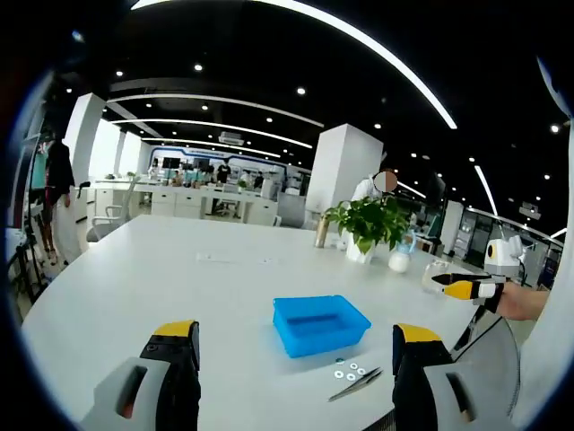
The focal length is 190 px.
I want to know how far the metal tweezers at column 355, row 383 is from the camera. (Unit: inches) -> 9 in
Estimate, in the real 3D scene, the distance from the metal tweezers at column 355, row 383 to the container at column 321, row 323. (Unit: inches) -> 7 in
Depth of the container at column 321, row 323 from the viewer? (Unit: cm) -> 38 cm
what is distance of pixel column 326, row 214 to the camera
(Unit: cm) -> 93 cm
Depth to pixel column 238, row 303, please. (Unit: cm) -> 40 cm
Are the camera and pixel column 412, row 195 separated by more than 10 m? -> no
